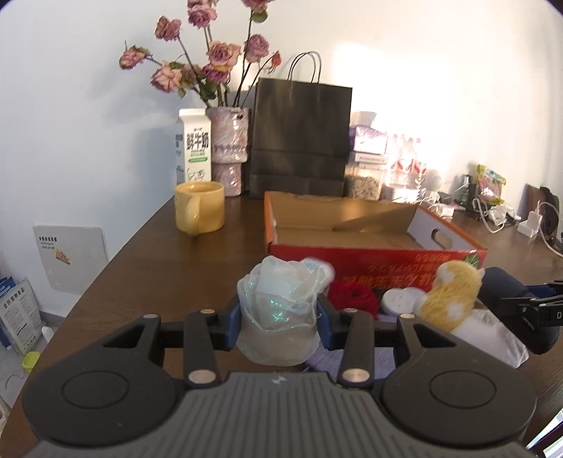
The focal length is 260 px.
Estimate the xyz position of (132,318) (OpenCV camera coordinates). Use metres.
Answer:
(-0.160, 0.091, 0.245)

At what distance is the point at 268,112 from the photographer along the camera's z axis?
620 mm

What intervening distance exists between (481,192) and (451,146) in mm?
229

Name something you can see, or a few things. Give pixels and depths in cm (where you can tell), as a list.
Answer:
- open red cardboard box [372,242]
- yellow mug [200,211]: 43.7 cm
- translucent white glittery flower ornament [279,313]: 12.2 cm

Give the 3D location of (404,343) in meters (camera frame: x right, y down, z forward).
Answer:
(0.042, 0.036, 0.075)

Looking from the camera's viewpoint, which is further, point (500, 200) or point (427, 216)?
point (500, 200)

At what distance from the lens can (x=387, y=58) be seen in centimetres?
64.9

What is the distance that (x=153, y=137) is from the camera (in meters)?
0.706

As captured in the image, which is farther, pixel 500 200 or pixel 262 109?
pixel 500 200

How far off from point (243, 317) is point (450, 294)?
0.707ft

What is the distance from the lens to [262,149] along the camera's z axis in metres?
0.651

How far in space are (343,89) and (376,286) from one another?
20.68 inches

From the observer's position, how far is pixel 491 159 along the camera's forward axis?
2.625ft

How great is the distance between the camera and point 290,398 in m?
0.051

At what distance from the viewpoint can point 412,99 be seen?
707 millimetres

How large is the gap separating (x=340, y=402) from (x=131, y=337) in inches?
2.86

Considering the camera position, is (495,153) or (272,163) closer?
(272,163)

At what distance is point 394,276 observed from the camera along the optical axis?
302 mm
